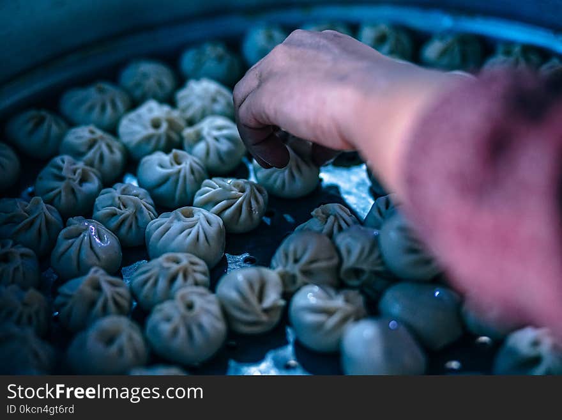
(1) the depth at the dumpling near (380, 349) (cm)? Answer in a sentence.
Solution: The image puts the dumpling near (380, 349) at a depth of 47.5 cm.
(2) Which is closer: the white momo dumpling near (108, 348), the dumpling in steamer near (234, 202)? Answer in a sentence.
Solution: Out of the white momo dumpling near (108, 348) and the dumpling in steamer near (234, 202), closest to the camera is the white momo dumpling.
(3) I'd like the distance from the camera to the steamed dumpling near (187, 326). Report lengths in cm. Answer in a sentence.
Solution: The steamed dumpling near (187, 326) sits 48.9 cm from the camera.
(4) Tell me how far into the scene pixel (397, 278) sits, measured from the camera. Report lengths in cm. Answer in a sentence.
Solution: Pixel (397, 278) sits 53.2 cm from the camera.
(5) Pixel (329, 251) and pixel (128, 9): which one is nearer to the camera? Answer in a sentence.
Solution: Comparing pixel (329, 251) and pixel (128, 9), the smaller distance from the camera belongs to pixel (329, 251).
